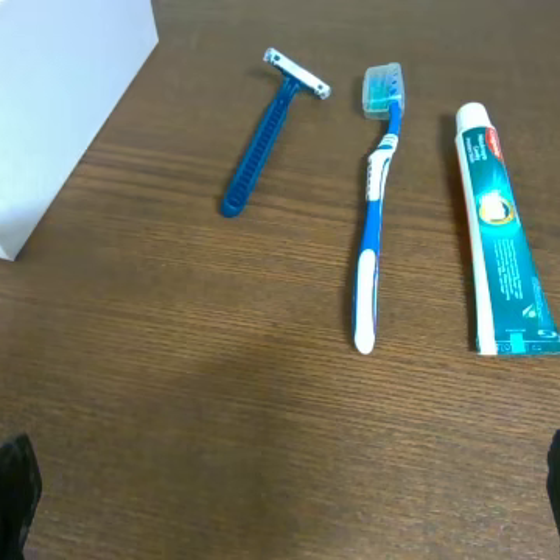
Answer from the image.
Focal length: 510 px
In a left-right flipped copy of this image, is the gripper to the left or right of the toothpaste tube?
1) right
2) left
1)
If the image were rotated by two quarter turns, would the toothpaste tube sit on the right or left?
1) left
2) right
1)
